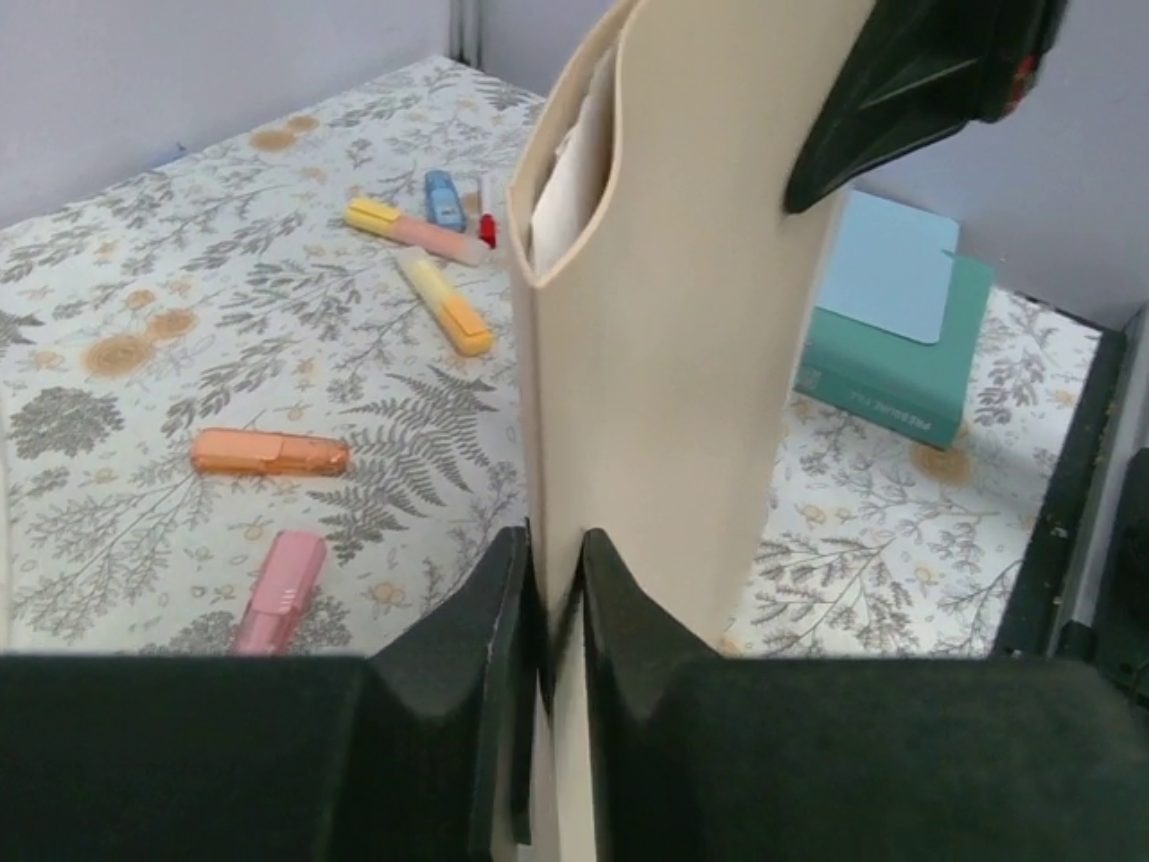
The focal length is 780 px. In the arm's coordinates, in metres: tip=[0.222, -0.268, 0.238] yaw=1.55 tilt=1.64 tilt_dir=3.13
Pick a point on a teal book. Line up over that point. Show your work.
Teal book: pixel (891, 378)
Going straight down, the gripper lands: below the image
Error right in the image ~ 0.243 m
Error up in the image ~ 0.304 m
Image right, in the arm's axes = (cos(yaw), sin(yaw)) = (cos(1.55), sin(1.55)) = (0.021, 1.000)
Image up, in the arm's axes = (-sin(yaw), cos(yaw)) = (-1.000, 0.021)
Move = error right * image right + error up * image up = 0.243 * (0.021, 1.000) + 0.304 * (-1.000, 0.021) = (-0.299, 0.249) m
Target = tip + move = (0.222, -0.268) + (-0.299, 0.249) = (-0.077, -0.019) m
Distance to move = sqrt((-0.299)**2 + 0.249**2) = 0.389 m
Lined up before moving (within 0.02 m)? 0.389 >= 0.02, so no
